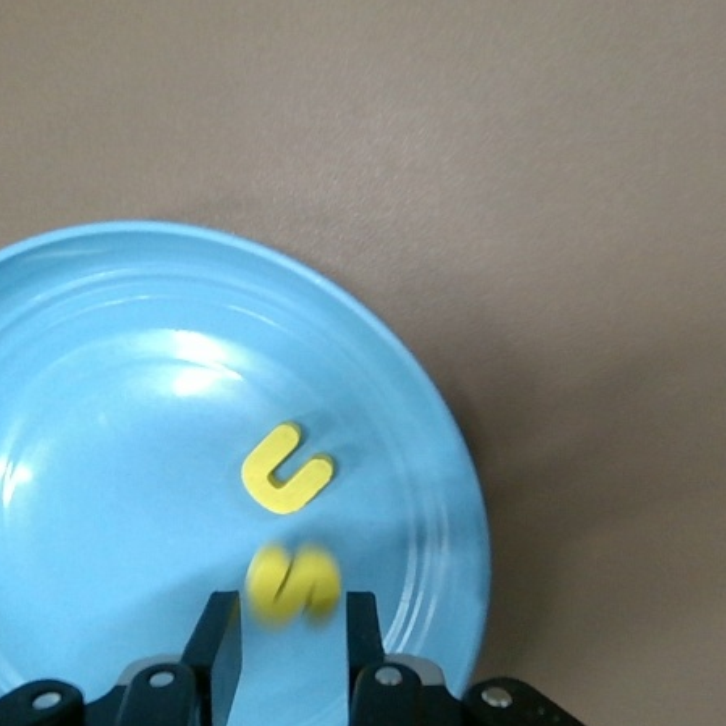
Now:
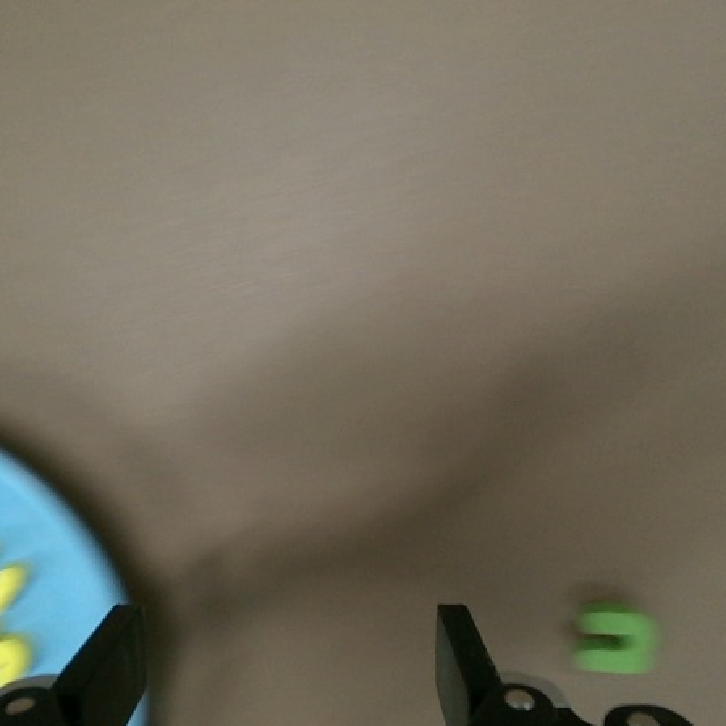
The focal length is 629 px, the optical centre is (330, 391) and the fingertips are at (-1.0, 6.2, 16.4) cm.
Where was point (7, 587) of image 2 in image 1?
[310, 485]
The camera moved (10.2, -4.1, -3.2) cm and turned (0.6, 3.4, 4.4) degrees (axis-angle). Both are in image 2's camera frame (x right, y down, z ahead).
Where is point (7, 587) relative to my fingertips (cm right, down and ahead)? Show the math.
Same point in image 1: (310, 485)
Lens distortion: small
With the camera's turn undone = (310, 485) rotated by (-0.6, -3.4, -4.4) degrees = (280, 495)
Shift in x = 280 - 7 = 273 px
Pixels from centre = 280 - 330 = -50 px
Depth = (focal length * move right - pixels from centre * move ahead) / shift = (629 * 10.2 - (-50) * (-3.2)) / 273 = (6415.8 - 160) / 273 = 6255.8 / 273 = 22.9 cm
Right of the camera ≈ -11.9 cm
Down from the camera ≈ 7.2 cm
From the fingertips = (right, down, depth) - fingertips = (-11.9, 7.2, 22.9) - (-1.0, 6.2, 16.4) = (-10.9, 1.0, 6.5) cm
Between the fingers? no
